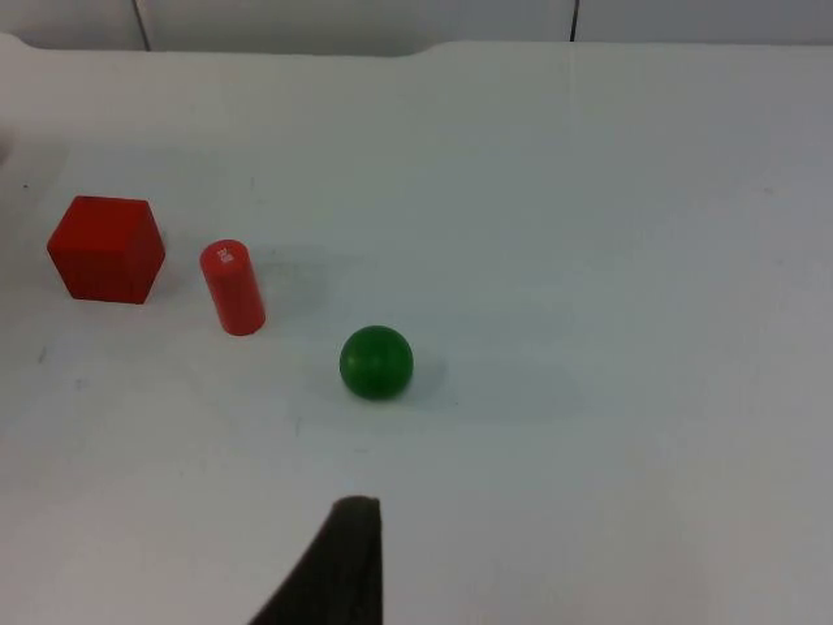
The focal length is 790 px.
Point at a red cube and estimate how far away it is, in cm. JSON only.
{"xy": [106, 248], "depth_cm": 49.2}
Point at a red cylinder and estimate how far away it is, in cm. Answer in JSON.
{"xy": [224, 261], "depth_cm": 46.7}
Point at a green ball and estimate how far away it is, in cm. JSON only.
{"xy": [378, 358], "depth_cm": 44.9}
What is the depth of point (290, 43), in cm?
75.4
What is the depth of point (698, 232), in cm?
56.2
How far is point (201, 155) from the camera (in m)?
0.630
